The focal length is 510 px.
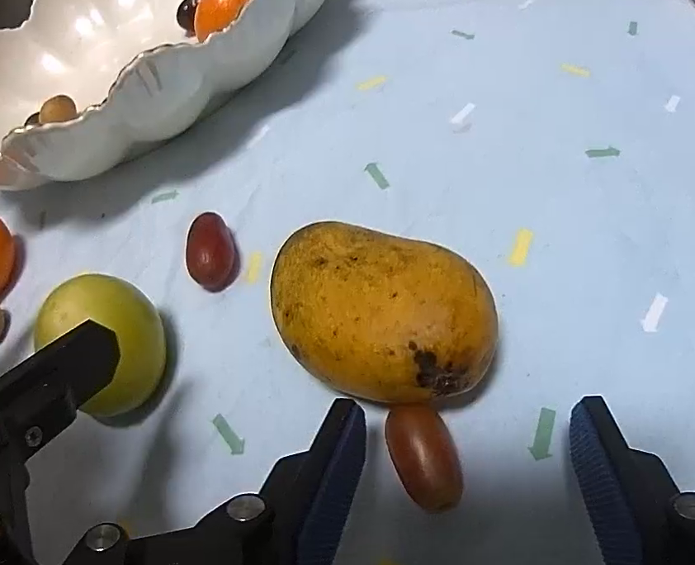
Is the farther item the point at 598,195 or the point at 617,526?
the point at 598,195

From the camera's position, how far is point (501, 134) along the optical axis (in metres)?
0.196

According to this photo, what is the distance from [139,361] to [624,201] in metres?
0.175

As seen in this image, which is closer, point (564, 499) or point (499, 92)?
point (564, 499)

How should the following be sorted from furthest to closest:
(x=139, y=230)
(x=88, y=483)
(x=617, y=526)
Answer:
(x=139, y=230)
(x=88, y=483)
(x=617, y=526)

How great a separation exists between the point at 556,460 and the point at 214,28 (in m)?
0.257

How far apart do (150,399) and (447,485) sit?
0.107m

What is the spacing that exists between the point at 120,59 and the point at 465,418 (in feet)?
1.106

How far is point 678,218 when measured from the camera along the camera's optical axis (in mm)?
152

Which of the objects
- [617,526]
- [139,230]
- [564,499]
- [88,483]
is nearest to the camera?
[617,526]

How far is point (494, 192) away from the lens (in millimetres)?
180

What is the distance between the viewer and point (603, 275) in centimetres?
14.9

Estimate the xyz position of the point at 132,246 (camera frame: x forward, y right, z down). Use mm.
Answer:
(215, -98, -15)

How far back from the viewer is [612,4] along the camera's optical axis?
0.236m

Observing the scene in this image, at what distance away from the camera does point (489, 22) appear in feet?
0.812

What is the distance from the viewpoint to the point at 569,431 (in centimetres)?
12.6

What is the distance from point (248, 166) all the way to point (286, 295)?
10.1cm

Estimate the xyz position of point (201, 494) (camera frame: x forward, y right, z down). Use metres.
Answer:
(0.145, -0.048, 0.064)

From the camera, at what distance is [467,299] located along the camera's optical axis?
0.402 ft

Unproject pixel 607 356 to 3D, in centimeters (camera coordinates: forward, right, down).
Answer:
(13.5, 7.6, 2.2)

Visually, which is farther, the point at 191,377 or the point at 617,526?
the point at 191,377

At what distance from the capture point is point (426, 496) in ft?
0.400

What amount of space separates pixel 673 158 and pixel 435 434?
14.3 centimetres
